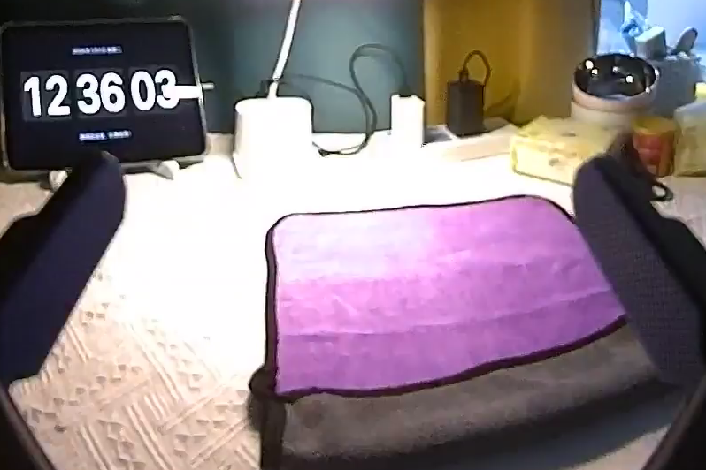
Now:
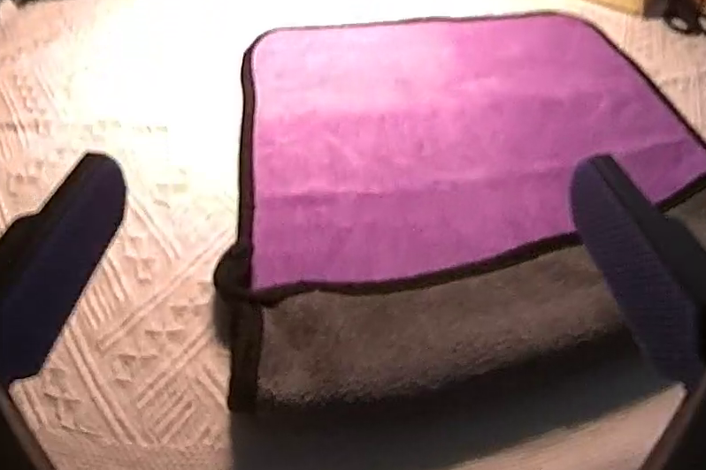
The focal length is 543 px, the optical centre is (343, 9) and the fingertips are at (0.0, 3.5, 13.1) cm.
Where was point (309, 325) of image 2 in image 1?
[319, 413]
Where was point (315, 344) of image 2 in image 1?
[322, 424]
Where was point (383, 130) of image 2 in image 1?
[376, 291]
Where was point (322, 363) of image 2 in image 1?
[327, 435]
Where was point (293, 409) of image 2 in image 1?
[307, 462]
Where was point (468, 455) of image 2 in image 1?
out of view
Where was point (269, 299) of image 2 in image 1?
[290, 398]
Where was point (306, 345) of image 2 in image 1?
[316, 425]
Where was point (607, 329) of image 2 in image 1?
[538, 418]
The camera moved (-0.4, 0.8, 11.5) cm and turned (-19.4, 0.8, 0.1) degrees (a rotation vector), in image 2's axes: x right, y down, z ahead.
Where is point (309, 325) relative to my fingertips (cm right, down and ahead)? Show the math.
In image 1: (319, 413)
Lens distortion: too large to triangulate
Depth ≈ 18.9 cm
Right of the camera ≈ -1.4 cm
Down from the camera ≈ 12.6 cm
From the fingertips = (right, down, depth) − fingertips = (-1.4, 12.6, 18.9) − (0.0, 3.5, 13.1) = (-1.4, 9.1, 5.8) cm
Between the fingers? no
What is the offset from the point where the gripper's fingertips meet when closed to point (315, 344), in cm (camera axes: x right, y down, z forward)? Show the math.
In image 1: (322, 424)
Lens distortion: too large to triangulate
Depth ≈ 18.1 cm
Right of the camera ≈ -1.1 cm
Down from the camera ≈ 13.0 cm
From the fingertips = (right, down, depth) − fingertips = (-1.1, 13.0, 18.1) − (0.0, 3.5, 13.1) = (-1.1, 9.5, 5.0) cm
Between the fingers? no
